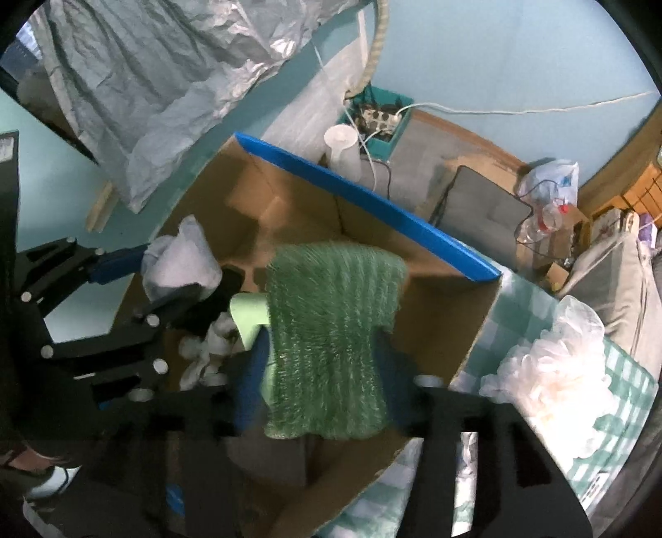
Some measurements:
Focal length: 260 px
Q: how far away is the spot at column 500, row 405 from the spot at column 394, row 363
Use centimeters.
A: 4.5 centimeters or so.
Q: Distance between the spot at column 137, row 344 and the spot at column 359, row 304 please
Use centimeters.
A: Straight line: 11.1 centimeters.
Q: Tell me the distance between the spot at column 298, row 201 and the spot at column 254, row 366. Use centimeters.
A: That's roughly 17.9 centimeters.
Q: Work out how far the spot at column 394, row 363 is from the camera's viewpoint. Use centimeters.
A: Depth: 9.1 centimeters.
Q: How much more depth does the spot at column 399, row 99 have than the spot at column 254, row 366? Use centimeters.
A: Roughly 87.0 centimeters farther from the camera.
Q: Given the spot at column 359, row 304 and the spot at column 298, row 201, return the one closer to the camera.
A: The spot at column 359, row 304, it seems.
